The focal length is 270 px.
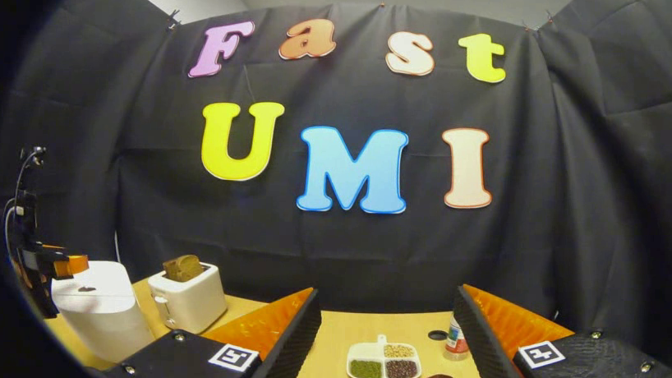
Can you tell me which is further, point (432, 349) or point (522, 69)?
point (522, 69)

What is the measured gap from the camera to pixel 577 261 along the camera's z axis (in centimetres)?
50.1

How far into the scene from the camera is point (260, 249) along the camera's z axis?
2.938 ft

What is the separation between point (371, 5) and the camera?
2.943 ft

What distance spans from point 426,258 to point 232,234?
68.8 centimetres

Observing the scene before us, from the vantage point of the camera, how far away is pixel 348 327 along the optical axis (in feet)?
2.130

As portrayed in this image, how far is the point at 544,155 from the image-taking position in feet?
2.261

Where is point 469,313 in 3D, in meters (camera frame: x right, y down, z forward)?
(0.064, 0.073, 0.108)

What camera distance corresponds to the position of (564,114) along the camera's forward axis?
2.097ft

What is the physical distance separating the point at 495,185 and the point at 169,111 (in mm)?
1333

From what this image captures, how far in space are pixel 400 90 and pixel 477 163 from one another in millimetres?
395

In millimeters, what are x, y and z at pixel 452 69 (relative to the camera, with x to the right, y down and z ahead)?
(417, -512, 828)

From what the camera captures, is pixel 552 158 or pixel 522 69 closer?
pixel 552 158

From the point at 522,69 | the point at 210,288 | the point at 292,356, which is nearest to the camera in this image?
the point at 292,356

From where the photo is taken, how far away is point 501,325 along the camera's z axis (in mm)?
85

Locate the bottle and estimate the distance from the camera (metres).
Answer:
[455,340], 0.435 metres

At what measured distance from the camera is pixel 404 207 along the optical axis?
832 millimetres

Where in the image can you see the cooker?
(97, 311)

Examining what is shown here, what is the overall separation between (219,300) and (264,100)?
2.538 feet
